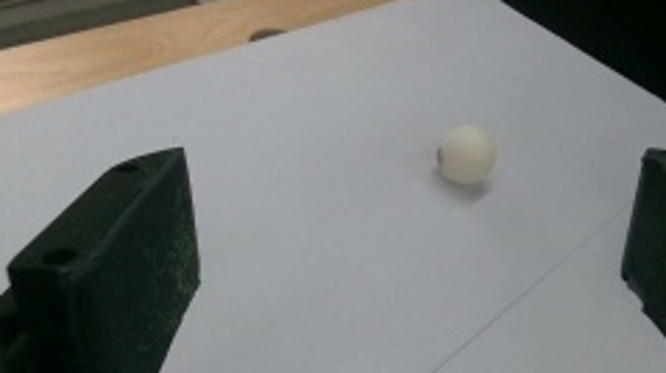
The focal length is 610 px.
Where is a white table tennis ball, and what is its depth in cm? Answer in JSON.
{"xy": [466, 148], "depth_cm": 39.7}
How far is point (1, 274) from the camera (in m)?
0.304
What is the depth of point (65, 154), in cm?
37.0
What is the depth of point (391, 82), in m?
0.498
